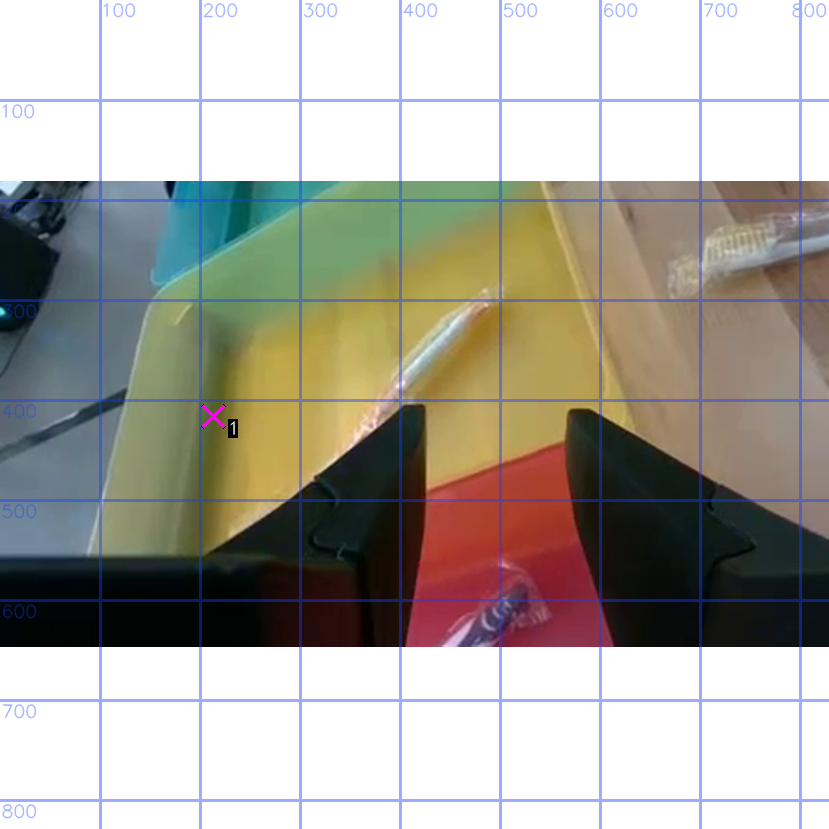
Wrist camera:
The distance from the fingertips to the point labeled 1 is thirty-one centimetres.
